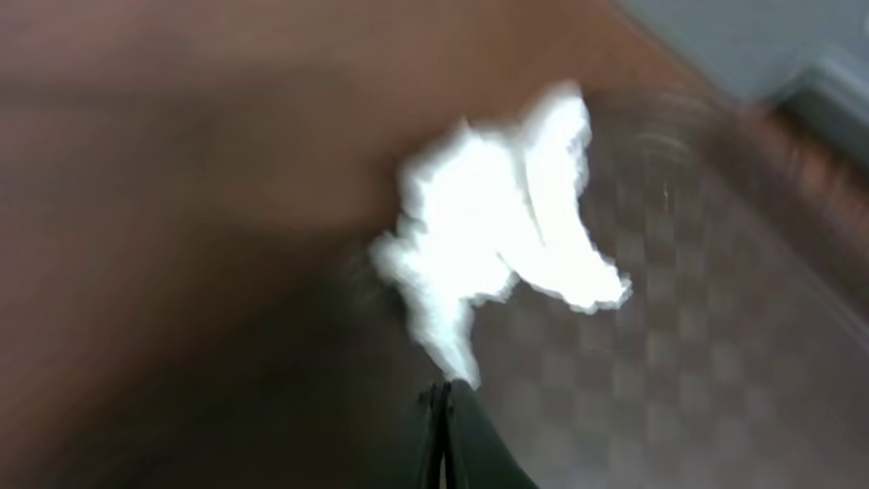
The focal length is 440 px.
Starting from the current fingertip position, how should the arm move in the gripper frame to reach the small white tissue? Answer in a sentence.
Seen from the gripper's frame, the fingertips reach the small white tissue by moving 0.018 m to the right, 0.014 m up and 0.059 m forward.
